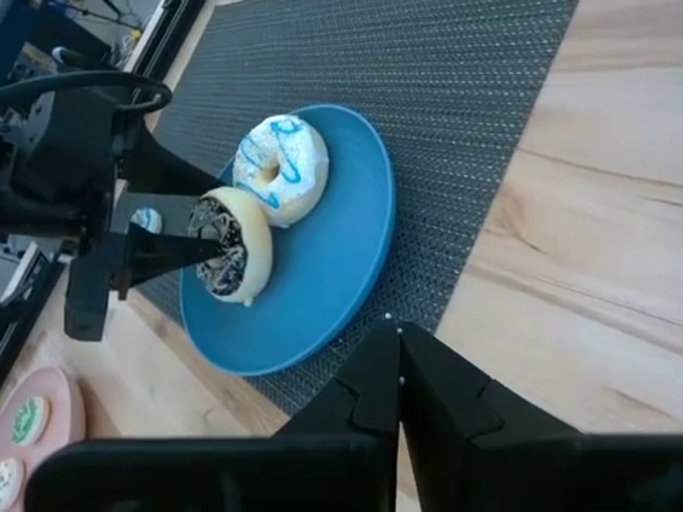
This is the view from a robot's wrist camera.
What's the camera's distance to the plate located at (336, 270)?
0.307 m or so.

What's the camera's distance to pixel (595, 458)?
0.035 m or so.

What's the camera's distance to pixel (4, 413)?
0.518 m or so.

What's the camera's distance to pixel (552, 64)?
0.266 m or so.

